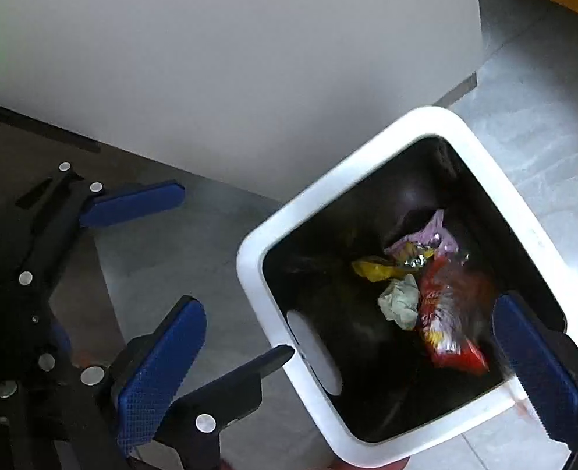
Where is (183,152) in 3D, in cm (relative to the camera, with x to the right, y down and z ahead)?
(-9.2, -6.8, 29.2)

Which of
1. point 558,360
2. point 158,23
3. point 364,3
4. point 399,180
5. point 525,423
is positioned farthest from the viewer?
point 525,423

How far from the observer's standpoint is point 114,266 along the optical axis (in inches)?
34.36

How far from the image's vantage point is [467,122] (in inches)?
18.59

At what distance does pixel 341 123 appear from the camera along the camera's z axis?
37.0 centimetres

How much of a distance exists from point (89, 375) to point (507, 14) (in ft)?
2.243

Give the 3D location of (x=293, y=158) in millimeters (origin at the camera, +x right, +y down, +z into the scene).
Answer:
(4, -84, 389)

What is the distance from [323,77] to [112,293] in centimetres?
82.9

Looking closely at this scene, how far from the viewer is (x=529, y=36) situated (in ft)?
1.374

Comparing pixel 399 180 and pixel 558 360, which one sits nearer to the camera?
pixel 558 360

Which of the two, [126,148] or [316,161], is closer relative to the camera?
[126,148]

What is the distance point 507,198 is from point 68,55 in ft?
0.919

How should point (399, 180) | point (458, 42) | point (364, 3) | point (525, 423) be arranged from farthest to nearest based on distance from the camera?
point (525, 423) > point (458, 42) > point (399, 180) > point (364, 3)

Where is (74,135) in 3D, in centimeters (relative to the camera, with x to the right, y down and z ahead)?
(-15.3, -6.4, 21.2)

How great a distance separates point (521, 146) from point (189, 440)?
53.1 cm

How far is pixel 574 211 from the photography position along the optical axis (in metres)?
0.382

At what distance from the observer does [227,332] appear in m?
0.667

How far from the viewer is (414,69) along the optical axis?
336mm

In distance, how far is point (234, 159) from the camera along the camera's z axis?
33.7 centimetres

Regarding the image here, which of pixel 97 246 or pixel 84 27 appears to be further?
pixel 97 246

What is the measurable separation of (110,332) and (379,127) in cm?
80.4

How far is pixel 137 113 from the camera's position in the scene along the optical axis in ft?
0.757

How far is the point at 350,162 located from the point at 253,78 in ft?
0.328
